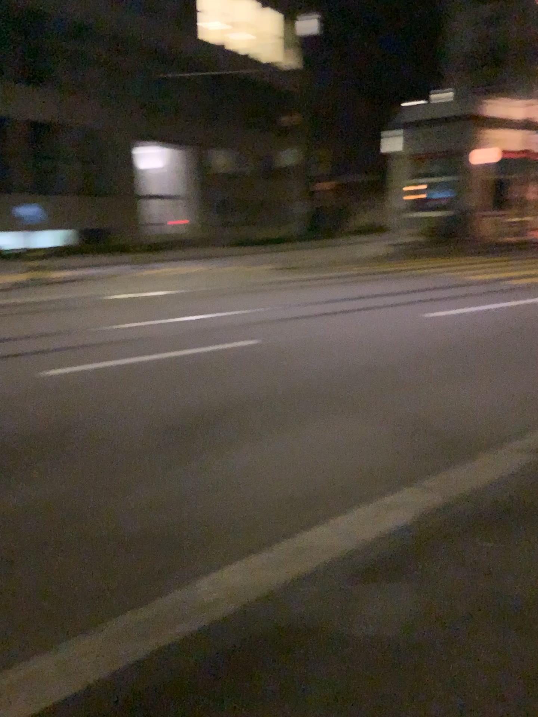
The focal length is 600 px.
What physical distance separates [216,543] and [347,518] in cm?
72

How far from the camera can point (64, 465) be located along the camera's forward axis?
4172 millimetres

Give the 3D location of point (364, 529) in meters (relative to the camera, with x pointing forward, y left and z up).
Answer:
(3.10, -0.50, -0.92)

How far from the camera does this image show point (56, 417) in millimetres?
4941

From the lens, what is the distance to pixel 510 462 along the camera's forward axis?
12.3 feet

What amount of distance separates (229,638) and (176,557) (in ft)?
2.63

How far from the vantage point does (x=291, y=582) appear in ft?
8.79

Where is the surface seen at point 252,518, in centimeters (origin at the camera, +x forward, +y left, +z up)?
(345, 9, -96)

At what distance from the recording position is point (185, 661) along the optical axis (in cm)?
221

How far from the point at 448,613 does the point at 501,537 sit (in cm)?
68

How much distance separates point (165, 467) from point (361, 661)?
227 cm

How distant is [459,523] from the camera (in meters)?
3.09

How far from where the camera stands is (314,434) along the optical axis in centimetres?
466

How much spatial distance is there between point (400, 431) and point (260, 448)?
1.09m

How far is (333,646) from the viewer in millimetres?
2248

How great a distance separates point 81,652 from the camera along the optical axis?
230cm

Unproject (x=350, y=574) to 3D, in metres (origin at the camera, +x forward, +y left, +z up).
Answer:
(2.71, -0.37, -1.01)
